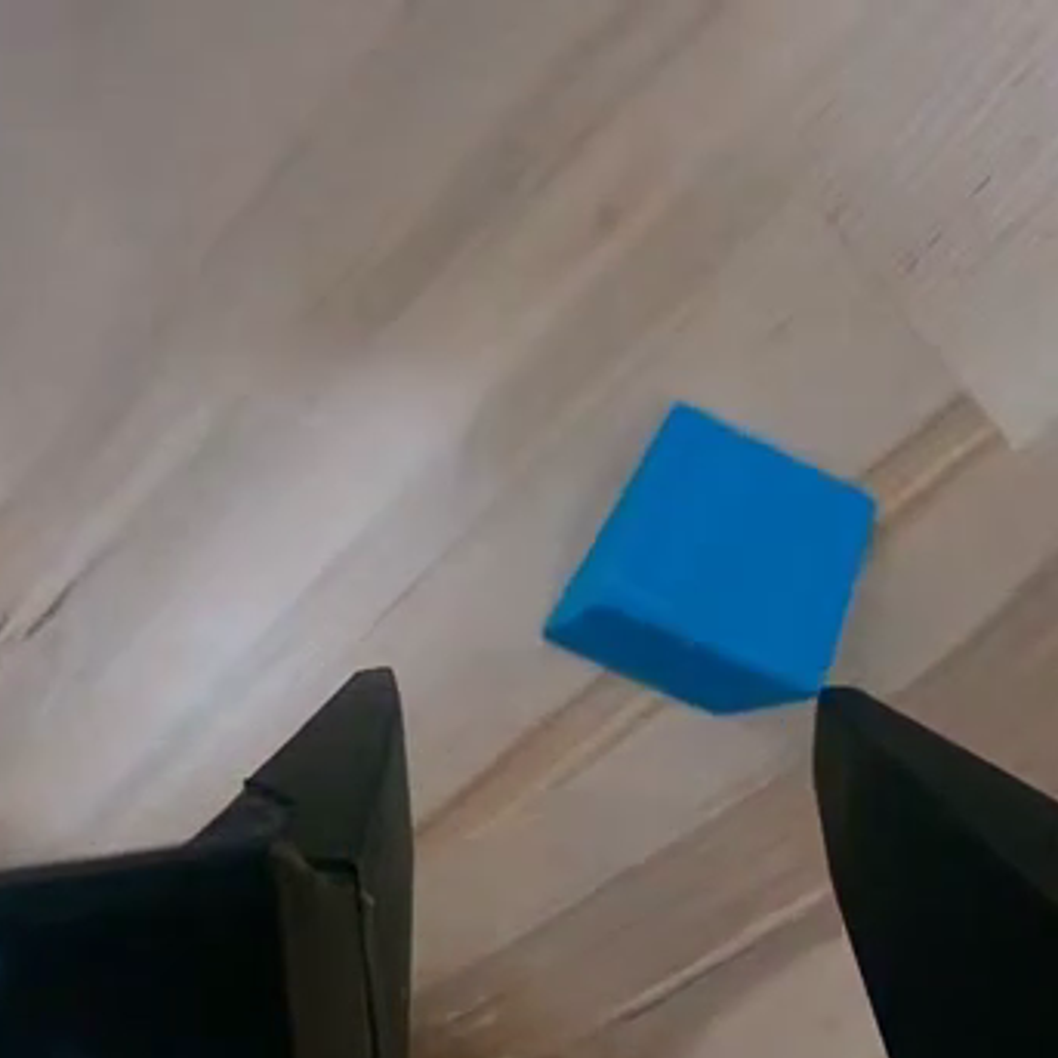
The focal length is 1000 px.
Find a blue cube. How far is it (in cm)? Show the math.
Location: (714, 562)
Endpoints: (610, 518), (840, 630)
Span in pixels = sqrt((840 - 610)**2 + (630 - 518)**2) = 256 px
Actual span ~ 3.1 cm
Distance from the camera = focal length * actual span / span in pixels = 1000 * 3.1 / 256 = 12.1 cm
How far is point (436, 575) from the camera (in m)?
0.136
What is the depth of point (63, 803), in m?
0.158
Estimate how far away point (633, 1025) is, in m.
0.180
